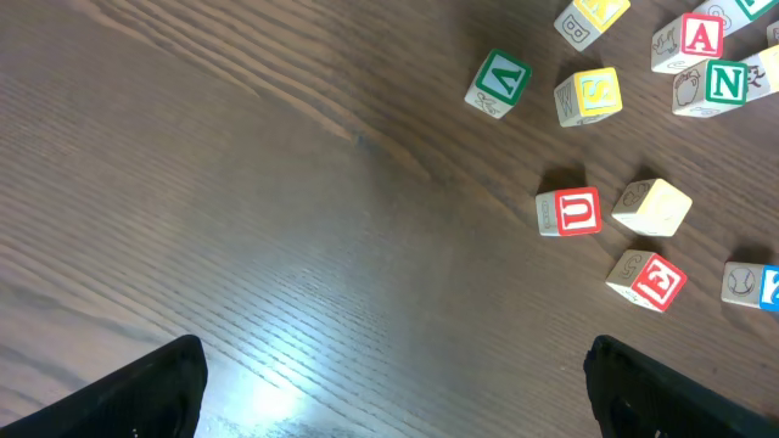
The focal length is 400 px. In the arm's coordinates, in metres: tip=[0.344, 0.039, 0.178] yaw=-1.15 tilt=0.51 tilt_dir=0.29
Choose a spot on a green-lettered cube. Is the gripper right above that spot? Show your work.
Green-lettered cube: pixel (504, 73)
Going straight down, the gripper lands at: (372, 279)
Gap right in the picture ≈ 0.085 m
Gap up in the picture ≈ 0.138 m
Picture right, in the arm's axes = (cos(yaw), sin(yaw)) = (cos(-1.15), sin(-1.15)) = (0.408, -0.913)
Picture up, in the arm's axes = (-sin(yaw), cos(yaw)) = (0.913, 0.408)
Move = gap right × picture right + gap up × picture up = 0.085 × (0.408, -0.913) + 0.138 × (0.913, 0.408) = (0.161, -0.021) m
Target = tip + move = (0.344, 0.039) + (0.161, -0.021) = (0.505, 0.018) m
Length of the move = √(0.161² + (-0.021)²) = 0.162 m
Lined up (within 0.02 m)? 0.162 ≥ 0.02, so no
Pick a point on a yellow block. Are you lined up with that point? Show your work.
Yellow block: pixel (597, 83)
Going straight down, the gripper lands at: (372, 279)
Gap right in the picture ≈ 0.149 m
Gap up in the picture ≈ 0.134 m
Picture right, in the arm's axes = (cos(yaw), sin(yaw)) = (cos(-1.15), sin(-1.15)) = (0.408, -0.913)
Picture up, in the arm's axes = (-sin(yaw), cos(yaw)) = (0.913, 0.408)
Move = gap right × picture right + gap up × picture up = 0.149 × (0.408, -0.913) + 0.134 × (0.913, 0.408) = (0.183, -0.081) m
Target = tip + move = (0.344, 0.039) + (0.183, -0.081) = (0.527, -0.042) m
Length of the move = √(0.183² + (-0.081)²) = 0.200 m
Lined up (within 0.02 m)? 0.200 ≥ 0.02, so no
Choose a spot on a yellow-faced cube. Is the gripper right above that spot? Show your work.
Yellow-faced cube: pixel (653, 205)
Going straight down, the gripper lands at: (372, 279)
Gap right in the picture ≈ 0.187 m
Gap up in the picture ≈ 0.052 m
Picture right, in the arm's axes = (cos(yaw), sin(yaw)) = (cos(-1.15), sin(-1.15)) = (0.408, -0.913)
Picture up, in the arm's axes = (-sin(yaw), cos(yaw)) = (0.913, 0.408)
Move = gap right × picture right + gap up × picture up = 0.187 × (0.408, -0.913) + 0.052 × (0.913, 0.408) = (0.124, -0.150) m
Target = tip + move = (0.344, 0.039) + (0.124, -0.150) = (0.468, -0.111) m
Length of the move = √(0.124² + (-0.150)²) = 0.195 m
Lined up (within 0.02 m)? 0.195 ≥ 0.02, so no
